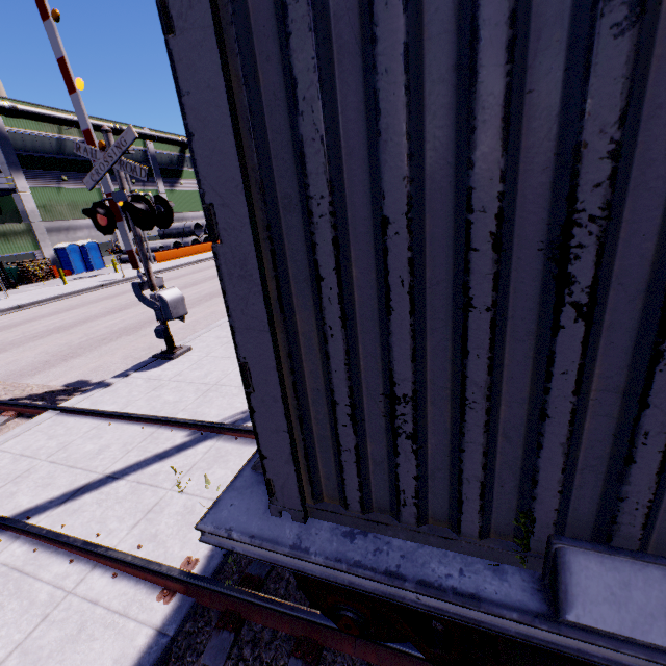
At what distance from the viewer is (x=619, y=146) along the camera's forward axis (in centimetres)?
91

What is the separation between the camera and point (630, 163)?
0.93 m

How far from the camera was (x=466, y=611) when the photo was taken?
1.46 meters

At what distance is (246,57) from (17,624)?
464 cm

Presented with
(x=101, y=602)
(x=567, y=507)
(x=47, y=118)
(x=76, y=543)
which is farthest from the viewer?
(x=47, y=118)

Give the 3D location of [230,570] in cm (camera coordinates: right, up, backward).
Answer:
(-100, -233, -326)

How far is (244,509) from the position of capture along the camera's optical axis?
200 cm

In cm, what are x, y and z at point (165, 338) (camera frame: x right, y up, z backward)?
(-427, -15, -851)

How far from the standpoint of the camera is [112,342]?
1111 cm

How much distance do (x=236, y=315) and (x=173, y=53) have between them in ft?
3.17

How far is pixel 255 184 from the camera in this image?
4.23 feet

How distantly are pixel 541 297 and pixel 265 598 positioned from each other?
308cm

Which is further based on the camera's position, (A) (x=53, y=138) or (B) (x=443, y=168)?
(A) (x=53, y=138)

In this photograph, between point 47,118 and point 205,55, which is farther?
point 47,118

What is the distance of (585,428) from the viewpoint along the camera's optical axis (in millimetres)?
1236

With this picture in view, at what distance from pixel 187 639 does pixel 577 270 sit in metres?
3.76

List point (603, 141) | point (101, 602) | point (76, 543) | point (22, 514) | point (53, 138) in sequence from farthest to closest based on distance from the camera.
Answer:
point (53, 138), point (22, 514), point (76, 543), point (101, 602), point (603, 141)

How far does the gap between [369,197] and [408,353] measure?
2.00 ft

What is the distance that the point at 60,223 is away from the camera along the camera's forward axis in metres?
32.7

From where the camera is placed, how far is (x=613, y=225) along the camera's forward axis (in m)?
0.98

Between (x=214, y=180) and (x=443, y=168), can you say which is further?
(x=214, y=180)

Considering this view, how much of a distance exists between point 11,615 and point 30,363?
9.54 metres

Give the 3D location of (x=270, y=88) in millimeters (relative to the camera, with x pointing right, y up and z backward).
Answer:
(-223, 863, -1178)
